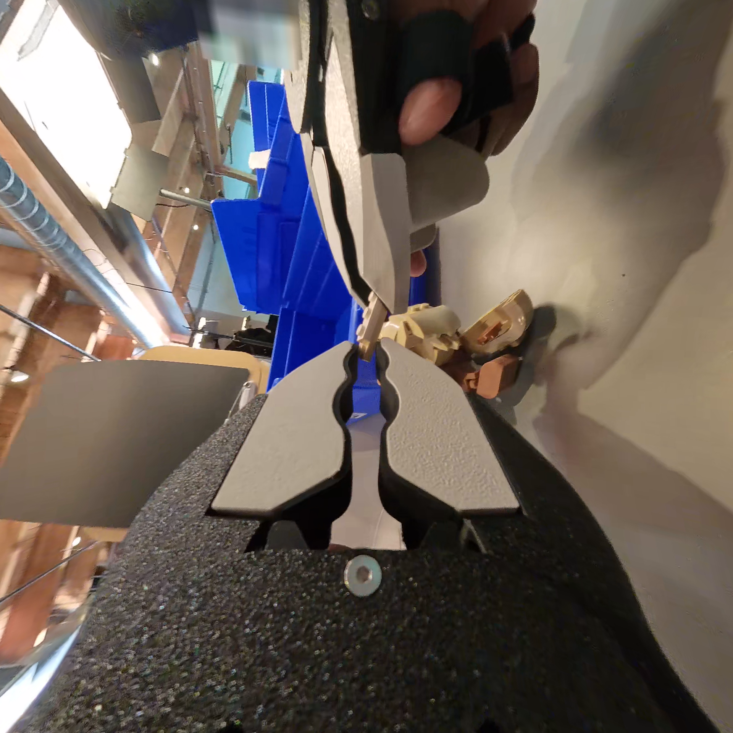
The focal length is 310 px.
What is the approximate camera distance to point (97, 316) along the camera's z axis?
4005mm

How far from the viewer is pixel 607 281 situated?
0.140 metres

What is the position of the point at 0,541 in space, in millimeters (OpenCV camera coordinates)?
(-3796, 1816, 3190)

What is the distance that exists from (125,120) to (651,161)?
93.7 centimetres

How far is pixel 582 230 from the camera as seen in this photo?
156mm

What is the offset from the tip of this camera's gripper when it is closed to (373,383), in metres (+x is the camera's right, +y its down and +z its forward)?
(0.006, 0.023, 0.091)

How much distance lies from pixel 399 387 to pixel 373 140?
0.265ft

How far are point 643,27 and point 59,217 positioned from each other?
13.336 ft

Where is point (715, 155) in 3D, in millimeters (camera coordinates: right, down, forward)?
(126, -76, 111)

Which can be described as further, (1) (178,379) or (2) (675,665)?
(1) (178,379)

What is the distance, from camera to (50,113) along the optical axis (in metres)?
0.475

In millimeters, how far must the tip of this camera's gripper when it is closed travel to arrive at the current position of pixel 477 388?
80

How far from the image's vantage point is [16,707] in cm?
286.5

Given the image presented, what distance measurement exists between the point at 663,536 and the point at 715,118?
15.2 centimetres

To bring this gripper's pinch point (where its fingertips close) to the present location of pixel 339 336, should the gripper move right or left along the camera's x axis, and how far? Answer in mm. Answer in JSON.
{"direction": "left", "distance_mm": 44}

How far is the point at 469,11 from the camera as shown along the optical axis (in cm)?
11.2

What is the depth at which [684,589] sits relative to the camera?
0.099 metres

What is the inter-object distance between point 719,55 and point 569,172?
59mm

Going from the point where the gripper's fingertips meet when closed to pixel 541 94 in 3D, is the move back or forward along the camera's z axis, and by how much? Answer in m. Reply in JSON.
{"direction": "forward", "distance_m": 0.057}

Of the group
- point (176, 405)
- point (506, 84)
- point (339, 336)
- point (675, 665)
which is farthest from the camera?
point (176, 405)

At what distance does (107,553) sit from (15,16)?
6.646 metres

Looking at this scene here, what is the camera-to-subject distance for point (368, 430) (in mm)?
390

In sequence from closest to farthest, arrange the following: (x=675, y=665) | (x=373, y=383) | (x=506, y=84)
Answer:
(x=675, y=665) < (x=506, y=84) < (x=373, y=383)

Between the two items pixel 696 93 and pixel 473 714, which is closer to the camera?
pixel 473 714

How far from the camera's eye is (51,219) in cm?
229.2

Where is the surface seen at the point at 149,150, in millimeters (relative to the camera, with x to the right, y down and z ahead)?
(-499, -496, 708)
